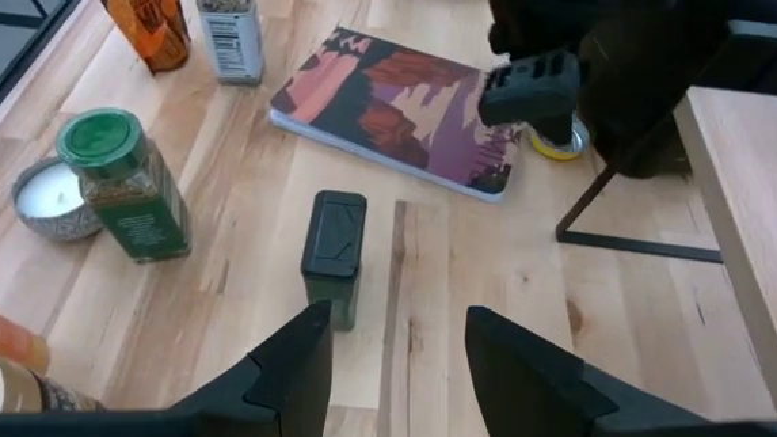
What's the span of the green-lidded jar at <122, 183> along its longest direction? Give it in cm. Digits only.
10.9
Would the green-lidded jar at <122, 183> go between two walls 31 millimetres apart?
no
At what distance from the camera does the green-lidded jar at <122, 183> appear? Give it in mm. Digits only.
251
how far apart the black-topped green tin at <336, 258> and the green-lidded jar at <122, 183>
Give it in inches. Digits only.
5.2
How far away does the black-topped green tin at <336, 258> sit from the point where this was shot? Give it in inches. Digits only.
9.4
